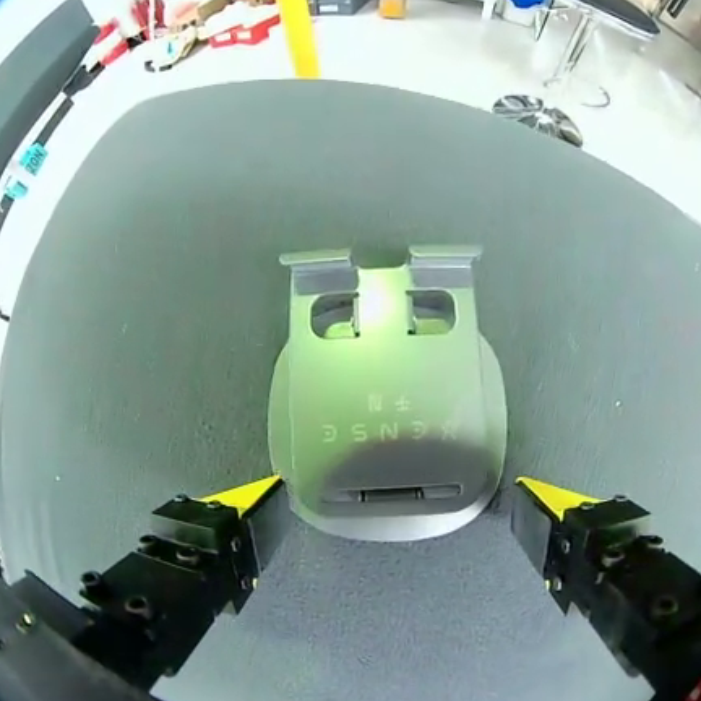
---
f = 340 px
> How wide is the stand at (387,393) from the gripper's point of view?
Around 8.3 cm.
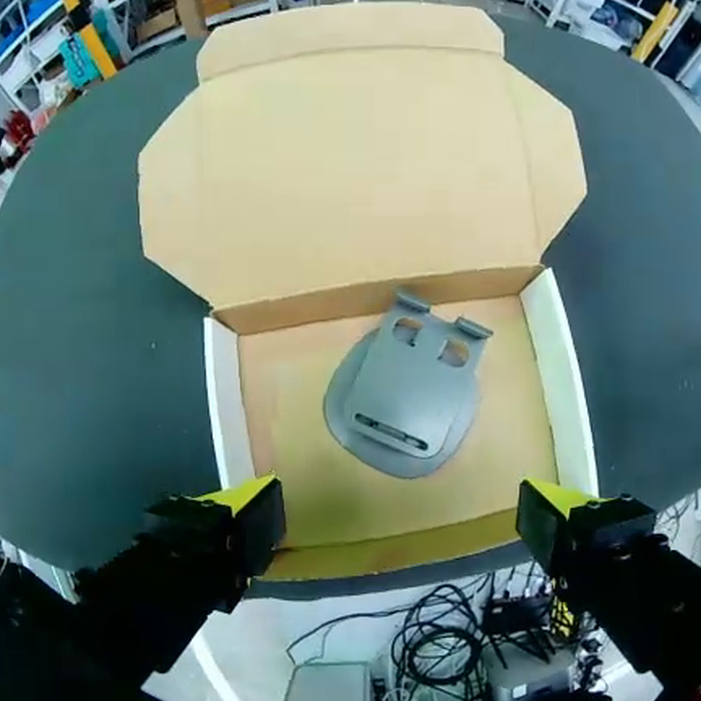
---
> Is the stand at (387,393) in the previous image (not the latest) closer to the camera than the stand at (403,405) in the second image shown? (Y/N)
Y.
